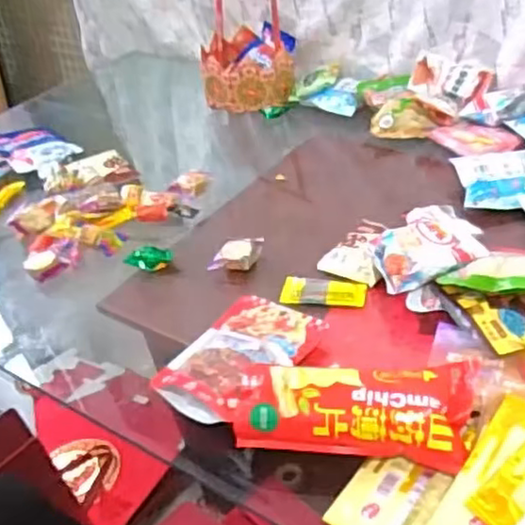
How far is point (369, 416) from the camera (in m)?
0.584
